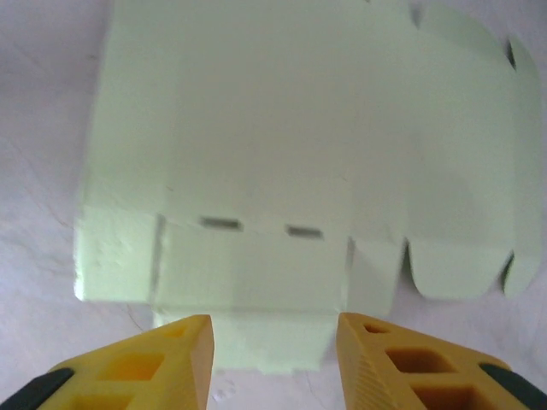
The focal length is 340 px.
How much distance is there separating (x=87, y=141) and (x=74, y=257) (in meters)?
0.059

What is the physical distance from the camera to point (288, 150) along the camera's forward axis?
0.189 meters

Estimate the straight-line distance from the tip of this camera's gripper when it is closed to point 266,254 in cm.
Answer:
8.5

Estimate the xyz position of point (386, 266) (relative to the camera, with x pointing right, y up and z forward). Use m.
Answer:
(0.072, -0.038, 0.207)

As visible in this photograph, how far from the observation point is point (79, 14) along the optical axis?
0.175m

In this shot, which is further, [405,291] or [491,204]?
[491,204]

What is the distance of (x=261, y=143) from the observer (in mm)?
184

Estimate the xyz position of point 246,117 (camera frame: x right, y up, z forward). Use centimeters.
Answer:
(-1.3, 4.8, 18.4)

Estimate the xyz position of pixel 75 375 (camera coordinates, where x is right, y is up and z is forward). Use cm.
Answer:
(-3.6, -3.1, 6.2)

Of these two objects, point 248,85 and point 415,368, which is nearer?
point 415,368

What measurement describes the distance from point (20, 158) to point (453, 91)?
280mm

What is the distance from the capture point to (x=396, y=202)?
221 millimetres

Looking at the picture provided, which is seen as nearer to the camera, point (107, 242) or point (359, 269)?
point (107, 242)

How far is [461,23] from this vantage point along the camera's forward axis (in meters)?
0.256

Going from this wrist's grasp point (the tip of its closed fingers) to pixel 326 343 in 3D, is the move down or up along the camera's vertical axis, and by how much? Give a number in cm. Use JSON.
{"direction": "down", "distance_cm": 4.7}

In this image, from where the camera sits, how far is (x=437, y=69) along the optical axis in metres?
0.245

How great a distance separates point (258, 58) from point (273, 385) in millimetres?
188

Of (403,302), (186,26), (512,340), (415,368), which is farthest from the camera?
(512,340)

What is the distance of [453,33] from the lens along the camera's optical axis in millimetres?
252

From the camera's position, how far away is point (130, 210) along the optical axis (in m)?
0.160

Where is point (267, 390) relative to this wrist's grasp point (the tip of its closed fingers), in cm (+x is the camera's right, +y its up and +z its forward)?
(-0.3, -7.1, 9.8)

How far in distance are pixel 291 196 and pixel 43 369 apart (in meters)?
0.149

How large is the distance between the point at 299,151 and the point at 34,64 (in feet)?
0.469

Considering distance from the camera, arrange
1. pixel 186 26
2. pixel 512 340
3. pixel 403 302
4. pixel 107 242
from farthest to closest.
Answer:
1. pixel 512 340
2. pixel 403 302
3. pixel 186 26
4. pixel 107 242

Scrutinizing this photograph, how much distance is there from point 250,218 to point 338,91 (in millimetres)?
101

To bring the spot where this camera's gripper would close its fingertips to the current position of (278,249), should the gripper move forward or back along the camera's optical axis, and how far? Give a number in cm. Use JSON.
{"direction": "forward", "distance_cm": 8.7}

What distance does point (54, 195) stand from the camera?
0.543 ft
